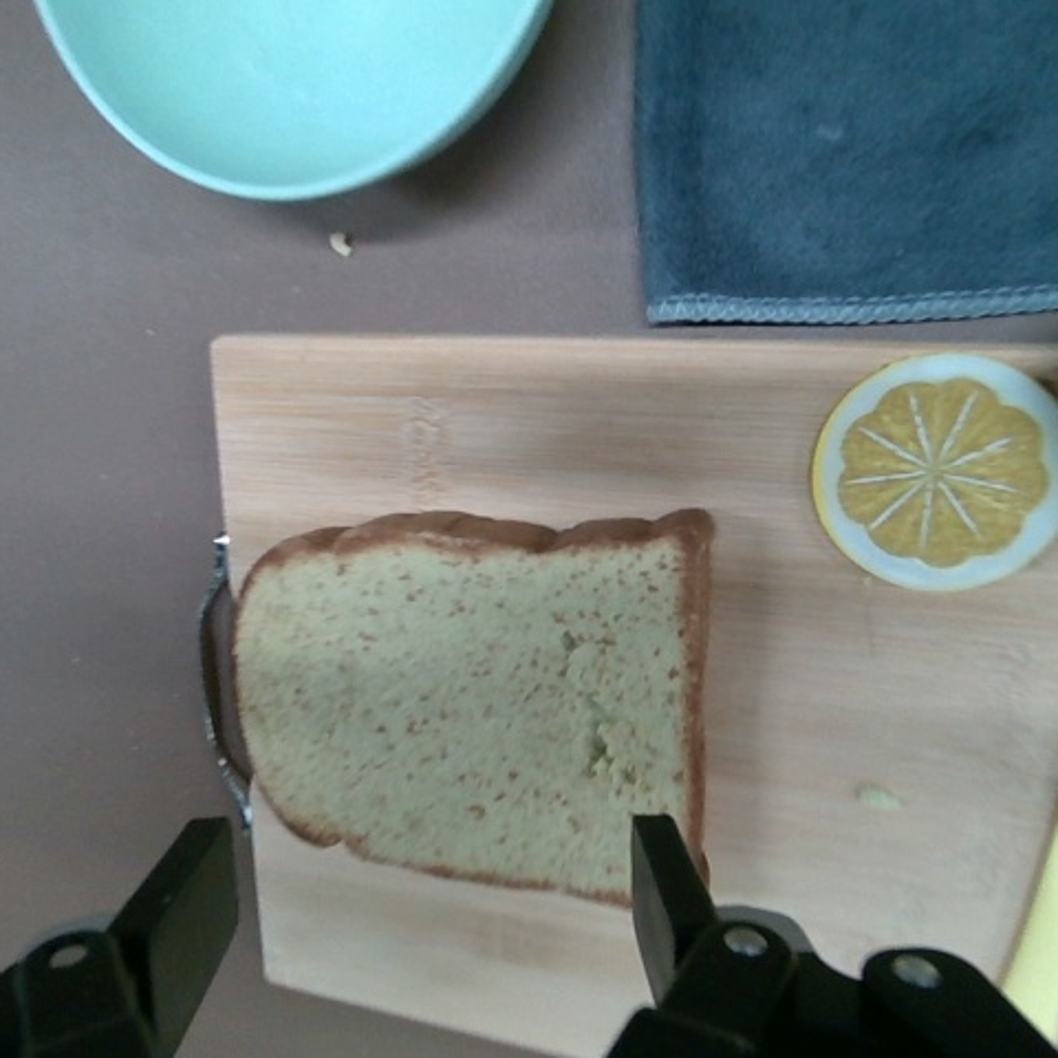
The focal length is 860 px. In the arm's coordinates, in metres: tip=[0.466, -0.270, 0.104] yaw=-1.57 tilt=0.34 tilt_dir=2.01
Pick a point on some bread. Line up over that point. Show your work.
Bread: at (468, 693)
Going straight down, the gripper lands at: (533, 679)
Error right in the image: about -0.019 m
Error up in the image: about -0.006 m
Image right, in the arm's axes = (cos(yaw), sin(yaw)) = (cos(-1.57), sin(-1.57)) = (0.001, -1.000)
Image up, in the arm's axes = (-sin(yaw), cos(yaw)) = (1.000, 0.001)
Move = error right * image right + error up * image up = -0.019 * (0.001, -1.000) + (-0.006) * (1.000, 0.001) = (-0.006, 0.019) m
Goal = tip + move = (0.466, -0.270) + (-0.006, 0.019) = (0.460, -0.251) m
Distance to move = sqrt((-0.006)^2 + 0.019^2) = 0.01992 m
Lined up to begin with (within 0.02 m)? 0.01992 < 0.02, so yes
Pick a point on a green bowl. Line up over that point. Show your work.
Green bowl: at (281, 100)
Going straight down, the gripper lands at: (533, 679)
Error right in the image: about -0.073 m
Error up in the image: about 0.154 m
Image right, in the arm's axes = (cos(yaw), sin(yaw)) = (cos(-1.57), sin(-1.57)) = (0.001, -1.000)
Image up, in the arm's axes = (-sin(yaw), cos(yaw)) = (1.000, 0.001)
Move = error right * image right + error up * image up = -0.073 * (0.001, -1.000) + 0.154 * (1.000, 0.001) = (0.154, 0.073) m
Goal = tip + move = (0.466, -0.270) + (0.154, 0.073) = (0.620, -0.197) m
Distance to move = sqrt(0.154^2 + 0.073^2) = 0.170 m
Lined up to begin with (within 0.02 m)? 0.170 >= 0.02, so no
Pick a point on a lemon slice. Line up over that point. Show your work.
Lemon slice: at (948, 474)
Going straight down, the gripper lands at: (533, 679)
Error right in the image: about 0.100 m
Error up in the image: about 0.060 m
Image right, in the arm's axes = (cos(yaw), sin(yaw)) = (cos(-1.57), sin(-1.57)) = (0.001, -1.000)
Image up, in the arm's axes = (-sin(yaw), cos(yaw)) = (1.000, 0.001)
Move = error right * image right + error up * image up = 0.100 * (0.001, -1.000) + 0.060 * (1.000, 0.001) = (0.060, -0.100) m
Goal = tip + move = (0.466, -0.270) + (0.060, -0.100) = (0.526, -0.370) m
Distance to move = sqrt(0.060^2 + (-0.100)^2) = 0.117 m
Lined up to begin with (within 0.02 m)? 0.117 >= 0.02, so no
